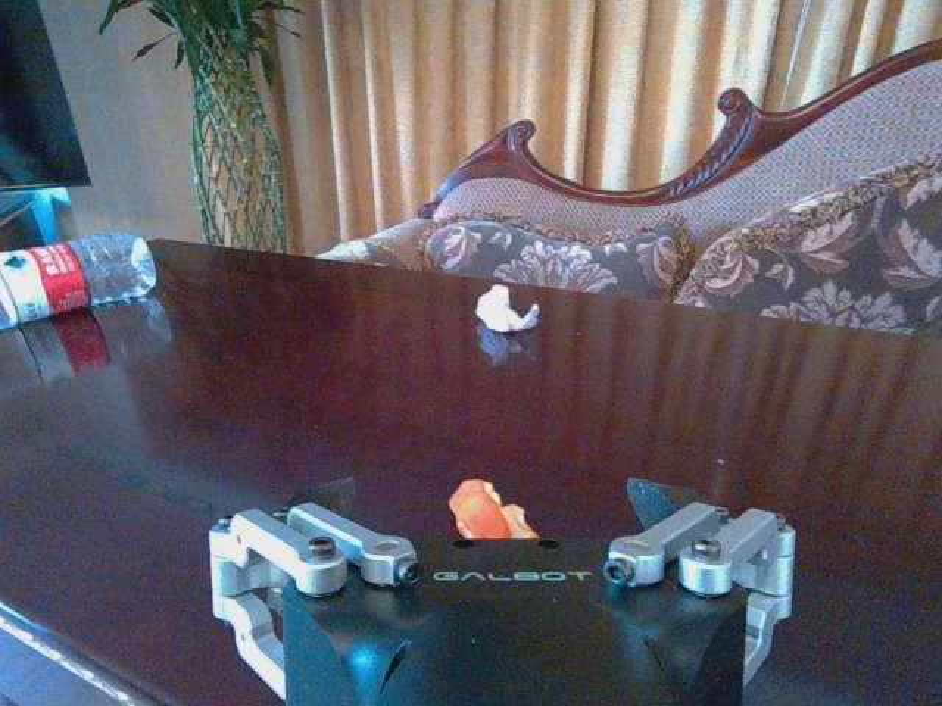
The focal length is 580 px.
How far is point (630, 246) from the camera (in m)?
1.441
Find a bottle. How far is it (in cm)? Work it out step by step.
Position in the image: (47, 280)
Opposite edges: (68, 244), (79, 306)
Span in the image = √((79 - 68)² + (306 - 244)²) = 63 px
Physical span ≈ 5.5 cm
Distance from the camera = focal length × physical span / span in the image = 580 × 5.5 / 63 = 50.6 cm
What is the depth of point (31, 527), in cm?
27.4
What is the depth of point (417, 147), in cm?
242.7
